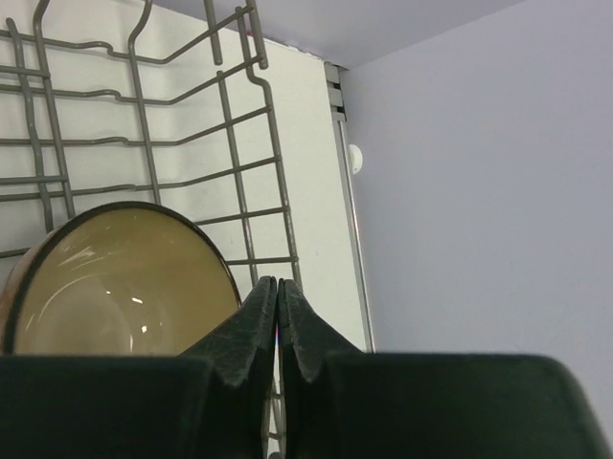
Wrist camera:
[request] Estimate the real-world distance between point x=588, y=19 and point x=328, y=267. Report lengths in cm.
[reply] 32.9 centimeters
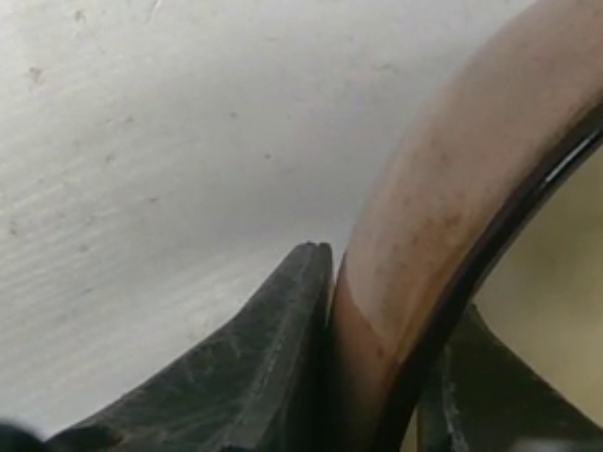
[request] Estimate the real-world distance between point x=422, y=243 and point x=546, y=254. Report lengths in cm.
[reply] 7.1 centimeters
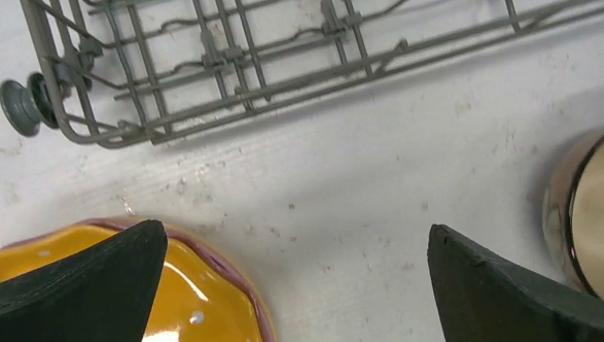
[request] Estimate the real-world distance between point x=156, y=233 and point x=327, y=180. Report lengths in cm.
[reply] 17.8 centimeters
